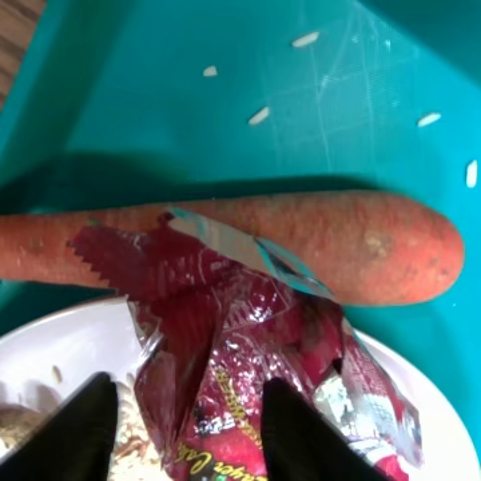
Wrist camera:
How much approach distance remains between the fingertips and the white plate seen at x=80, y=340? 3.1 centimetres
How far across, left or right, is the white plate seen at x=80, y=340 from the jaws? 3.2 centimetres left
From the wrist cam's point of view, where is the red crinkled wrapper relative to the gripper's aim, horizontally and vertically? 1.0 centimetres right; 2.1 centimetres up
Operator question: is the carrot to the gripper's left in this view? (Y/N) N
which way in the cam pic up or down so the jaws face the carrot up
